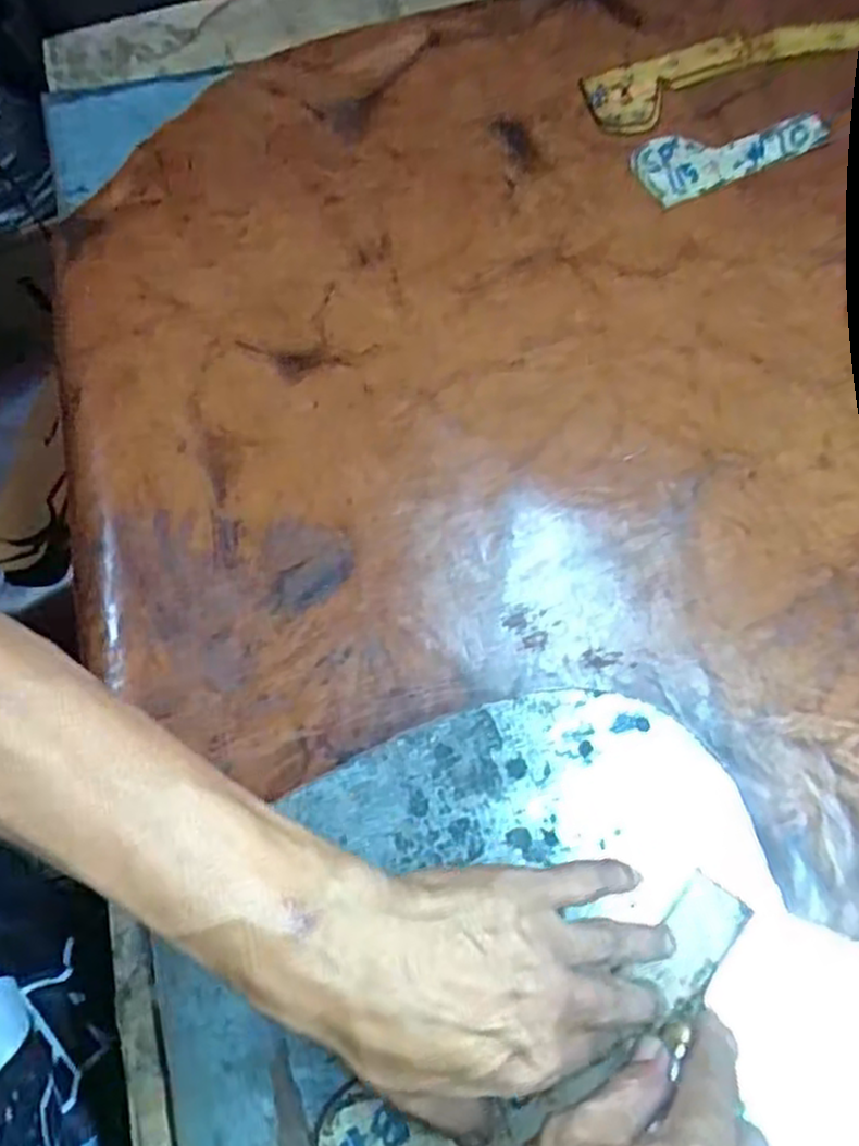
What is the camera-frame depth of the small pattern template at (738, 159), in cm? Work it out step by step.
Edges: (639, 183), (817, 115)
Physical span across the line of sight ≈ 12.6 cm
Span in the image = √((817 - 639)² + (183 - 115)²) = 191 px
Focal length ≈ 850 px
Distance = focal length × physical span / span in the image = 850 × 12.6 / 191 = 56.1 cm
